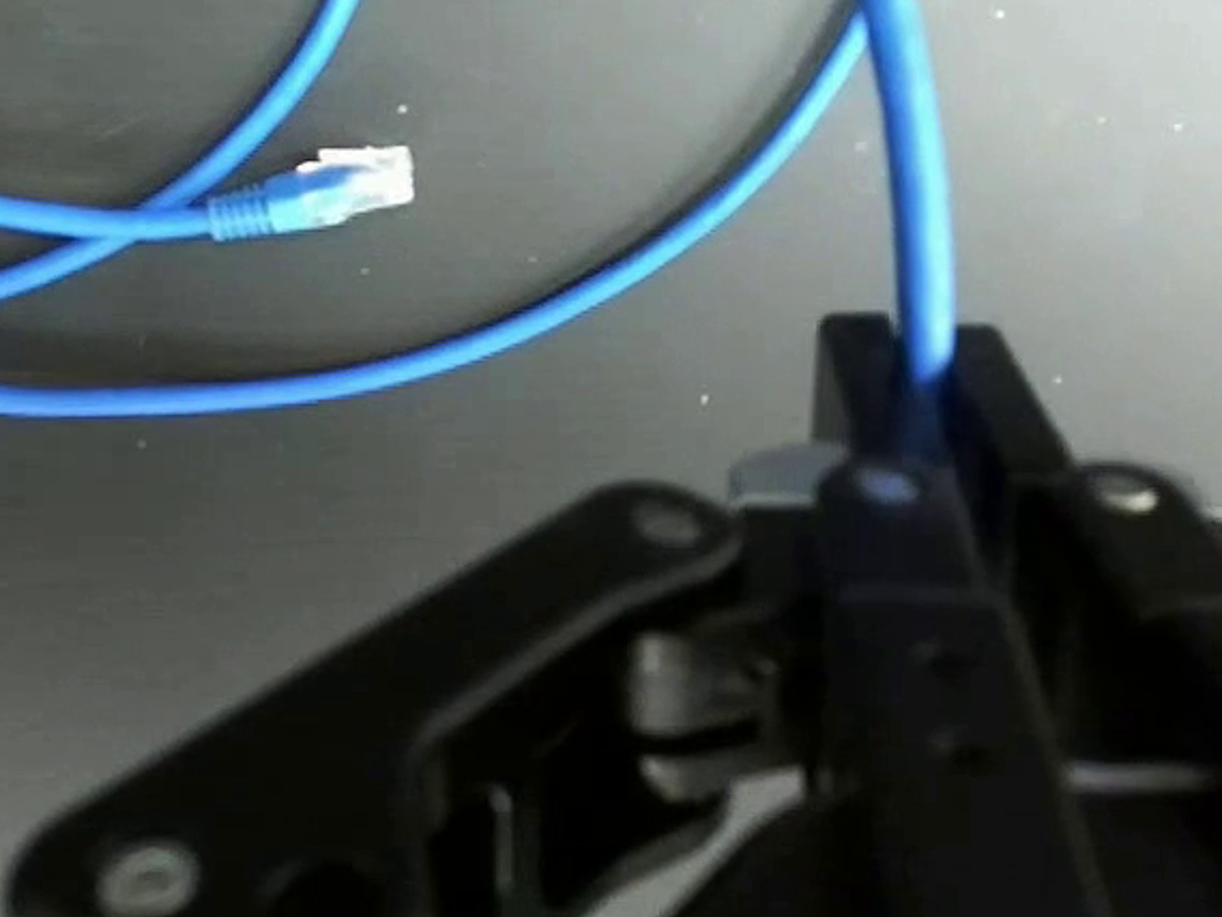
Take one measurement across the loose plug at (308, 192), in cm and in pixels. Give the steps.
Actual size ≈ 4.4 cm
Endpoints: (203, 219), (411, 167)
Apparent size = sqrt((411 - 203)^2 + (219 - 167)^2) = 214 px
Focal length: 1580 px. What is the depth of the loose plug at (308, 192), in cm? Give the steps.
Depth = focal length * actual size / apparent size = 1580 * 4.4 / 214 = 32.5 cm
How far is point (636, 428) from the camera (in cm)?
35.7
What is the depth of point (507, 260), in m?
0.343
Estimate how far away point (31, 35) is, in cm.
31.4
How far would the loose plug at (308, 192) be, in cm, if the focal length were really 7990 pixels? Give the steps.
Depth = focal length * actual size / apparent size = 7990 * 4.4 / 214 = 164.3 cm
